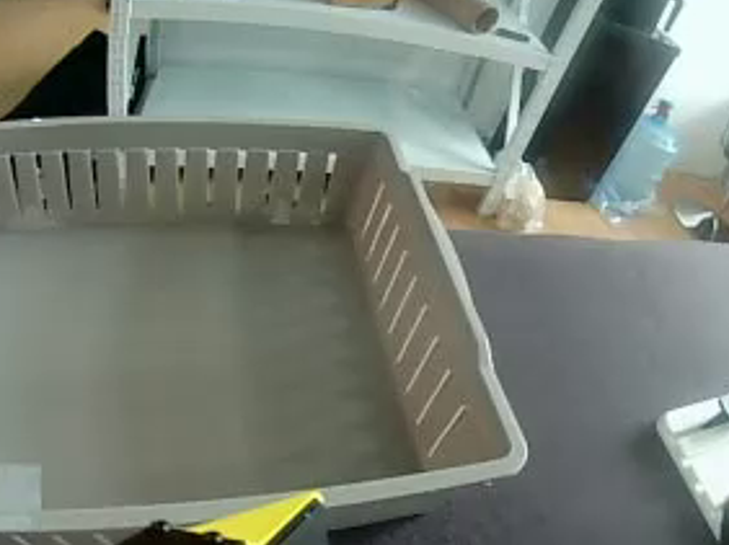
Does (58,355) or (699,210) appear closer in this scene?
(58,355)

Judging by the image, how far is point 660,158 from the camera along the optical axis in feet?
5.686

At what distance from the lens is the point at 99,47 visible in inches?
64.57

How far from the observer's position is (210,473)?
25.2 cm

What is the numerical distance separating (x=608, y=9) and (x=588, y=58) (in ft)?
0.624

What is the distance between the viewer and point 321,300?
345mm

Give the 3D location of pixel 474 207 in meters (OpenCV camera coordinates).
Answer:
(0.348, -0.209, 1.717)

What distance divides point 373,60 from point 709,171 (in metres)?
1.808

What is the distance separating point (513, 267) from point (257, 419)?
22.7 centimetres

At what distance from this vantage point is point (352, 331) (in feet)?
1.094

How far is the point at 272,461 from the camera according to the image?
0.264 meters

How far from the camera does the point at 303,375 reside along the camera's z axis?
0.997 feet

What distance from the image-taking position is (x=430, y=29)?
48.88 inches

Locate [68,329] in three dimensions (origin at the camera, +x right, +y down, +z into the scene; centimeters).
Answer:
(-17.9, 2.9, 28.8)

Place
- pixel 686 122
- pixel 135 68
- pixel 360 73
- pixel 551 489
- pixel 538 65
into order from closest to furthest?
1. pixel 551 489
2. pixel 538 65
3. pixel 135 68
4. pixel 360 73
5. pixel 686 122

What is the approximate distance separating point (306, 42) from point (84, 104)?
754mm

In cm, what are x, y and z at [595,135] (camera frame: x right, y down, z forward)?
(76.4, -48.0, 169.0)

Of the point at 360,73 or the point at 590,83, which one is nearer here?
the point at 590,83

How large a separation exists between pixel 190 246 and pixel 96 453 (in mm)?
151

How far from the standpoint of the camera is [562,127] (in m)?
1.672

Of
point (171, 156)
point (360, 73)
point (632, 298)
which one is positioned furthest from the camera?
point (360, 73)

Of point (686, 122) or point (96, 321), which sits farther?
point (686, 122)

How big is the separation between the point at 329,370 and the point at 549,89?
4.371ft
